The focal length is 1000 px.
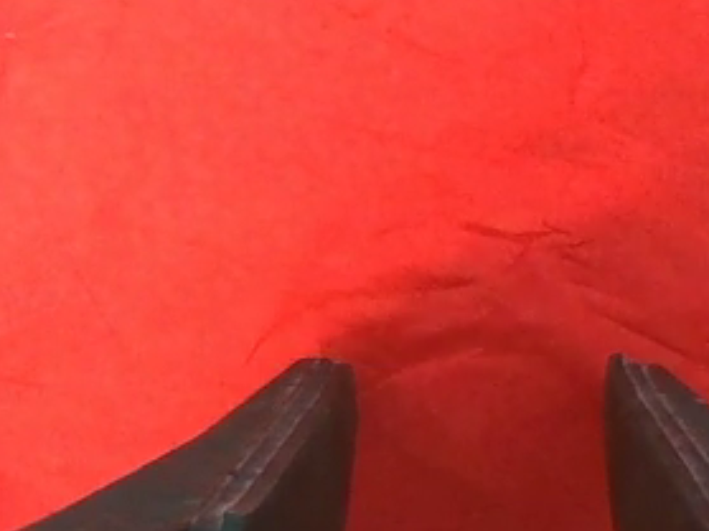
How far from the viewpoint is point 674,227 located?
14.6 centimetres

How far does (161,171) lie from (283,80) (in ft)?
0.075

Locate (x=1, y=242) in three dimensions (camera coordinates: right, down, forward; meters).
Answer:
(-0.052, -0.004, 0.156)

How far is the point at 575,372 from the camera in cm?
14.8

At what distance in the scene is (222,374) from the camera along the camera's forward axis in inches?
6.07

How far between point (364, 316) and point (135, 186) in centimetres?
3.9

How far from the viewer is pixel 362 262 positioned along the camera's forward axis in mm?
151

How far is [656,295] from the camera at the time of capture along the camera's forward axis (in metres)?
0.146

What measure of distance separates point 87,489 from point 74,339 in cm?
2.3

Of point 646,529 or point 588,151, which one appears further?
point 588,151

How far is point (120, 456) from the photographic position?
0.156 m

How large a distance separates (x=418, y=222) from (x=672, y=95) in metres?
0.043

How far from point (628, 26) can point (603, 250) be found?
0.034 metres

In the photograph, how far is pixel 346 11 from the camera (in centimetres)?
15.0

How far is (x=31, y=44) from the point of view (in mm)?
155

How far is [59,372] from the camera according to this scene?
156 mm

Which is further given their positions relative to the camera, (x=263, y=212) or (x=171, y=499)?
(x=263, y=212)

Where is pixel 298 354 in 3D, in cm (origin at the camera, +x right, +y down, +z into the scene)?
(-0.8, 1.3, 15.2)

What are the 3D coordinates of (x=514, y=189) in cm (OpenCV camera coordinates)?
(2.4, -1.1, 14.8)

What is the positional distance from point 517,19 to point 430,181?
0.028 meters
